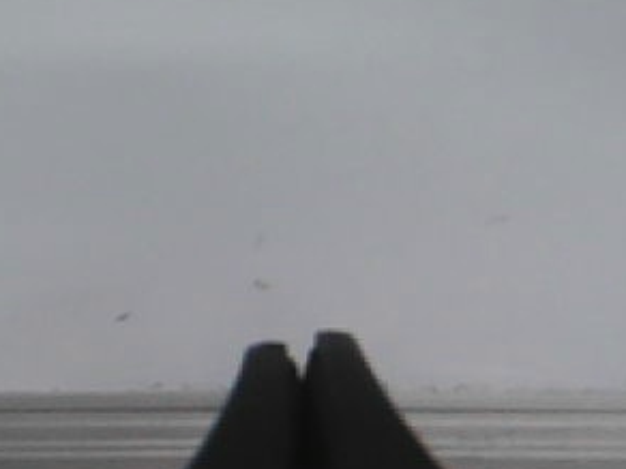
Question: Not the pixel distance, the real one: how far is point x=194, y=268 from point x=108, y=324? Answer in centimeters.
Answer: Somewhere around 1.7 cm.

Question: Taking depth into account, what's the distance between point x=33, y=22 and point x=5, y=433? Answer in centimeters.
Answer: Straight line: 7.5 cm.

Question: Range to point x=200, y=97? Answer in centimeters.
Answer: It's roughly 19.4 cm from the lens.

